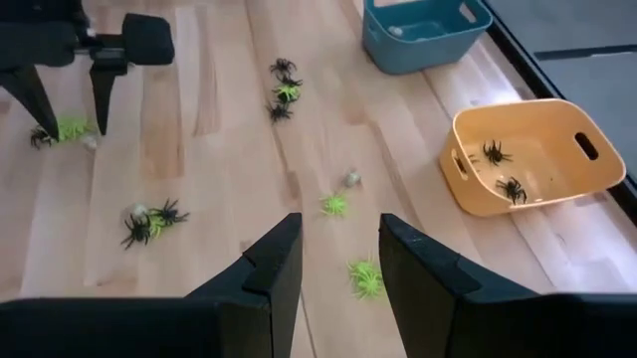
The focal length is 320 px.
(1) Is the gap between the fingertips and the black spider located at <512, 187> smaller than 100 mm? Yes or no?
Solution: no
(2) Straight-line distance, gripper fingertips to the blue plastic tray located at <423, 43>?
Solution: 335 mm
